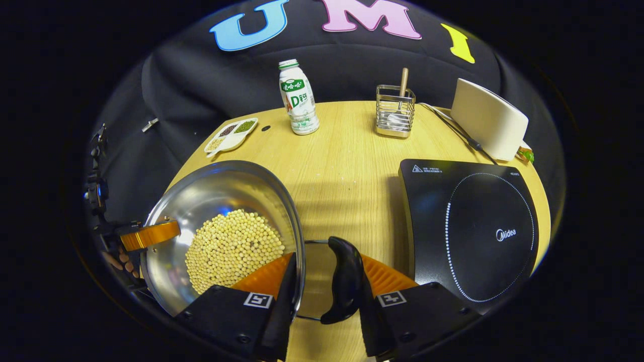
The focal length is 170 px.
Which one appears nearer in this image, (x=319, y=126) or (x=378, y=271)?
(x=378, y=271)

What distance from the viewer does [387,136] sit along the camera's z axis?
0.307m

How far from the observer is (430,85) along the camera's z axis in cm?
41.9

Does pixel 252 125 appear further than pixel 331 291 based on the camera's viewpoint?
Yes

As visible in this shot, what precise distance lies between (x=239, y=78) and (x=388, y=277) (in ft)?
2.528

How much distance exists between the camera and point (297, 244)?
112 millimetres

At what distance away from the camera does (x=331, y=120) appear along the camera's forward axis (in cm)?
38.5

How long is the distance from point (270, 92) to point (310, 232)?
0.644 m

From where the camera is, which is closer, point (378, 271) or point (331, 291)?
point (378, 271)

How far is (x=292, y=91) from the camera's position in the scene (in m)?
0.265

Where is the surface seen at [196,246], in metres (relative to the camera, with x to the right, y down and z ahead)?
(-0.191, 0.104, 0.171)

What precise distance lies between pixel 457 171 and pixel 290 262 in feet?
0.733

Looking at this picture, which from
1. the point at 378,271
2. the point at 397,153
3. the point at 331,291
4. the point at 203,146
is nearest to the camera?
the point at 378,271

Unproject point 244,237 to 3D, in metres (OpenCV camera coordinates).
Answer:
(-0.099, 0.075, 0.180)

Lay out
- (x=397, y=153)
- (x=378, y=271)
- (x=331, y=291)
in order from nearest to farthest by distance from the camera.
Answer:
1. (x=378, y=271)
2. (x=331, y=291)
3. (x=397, y=153)

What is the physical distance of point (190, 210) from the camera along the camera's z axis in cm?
18.8

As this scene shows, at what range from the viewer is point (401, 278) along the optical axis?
0.264 feet

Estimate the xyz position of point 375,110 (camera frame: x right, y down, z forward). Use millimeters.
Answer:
(146, -236, 392)

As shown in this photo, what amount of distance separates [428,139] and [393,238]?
26.3 cm

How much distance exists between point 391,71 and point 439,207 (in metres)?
0.599

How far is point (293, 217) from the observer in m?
0.124

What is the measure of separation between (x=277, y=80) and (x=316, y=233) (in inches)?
25.76

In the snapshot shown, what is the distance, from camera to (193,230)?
184 millimetres
